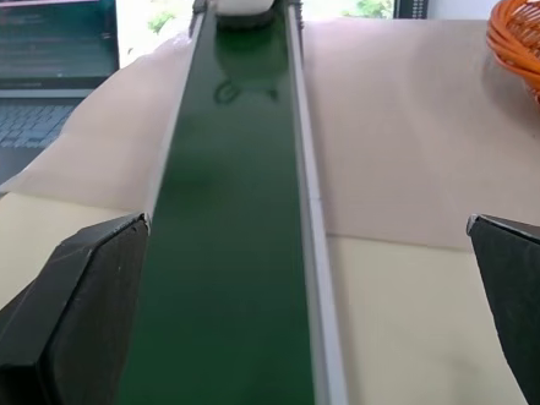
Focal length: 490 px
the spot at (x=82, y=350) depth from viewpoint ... 68 mm
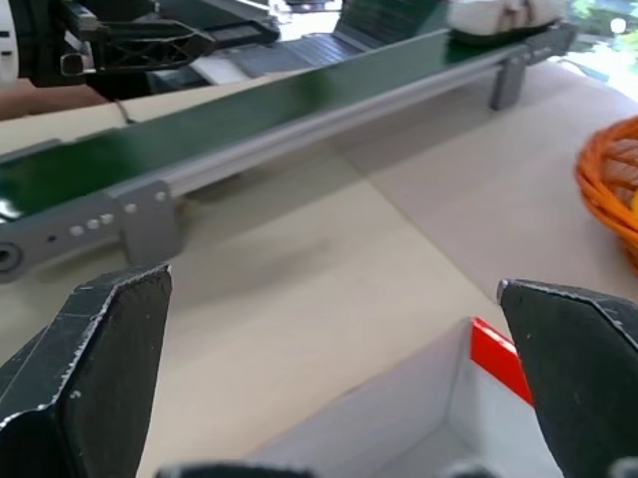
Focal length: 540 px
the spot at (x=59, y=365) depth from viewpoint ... 61 mm
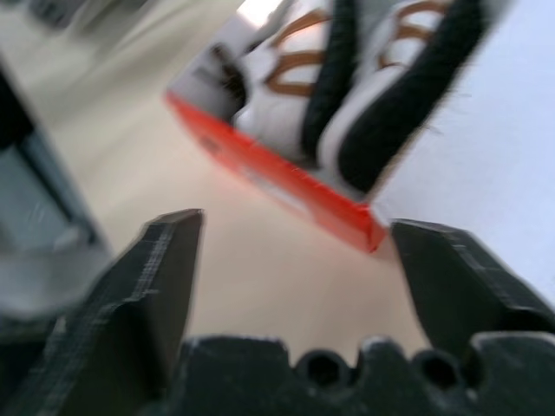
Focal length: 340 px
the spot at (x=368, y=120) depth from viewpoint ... 183 mm
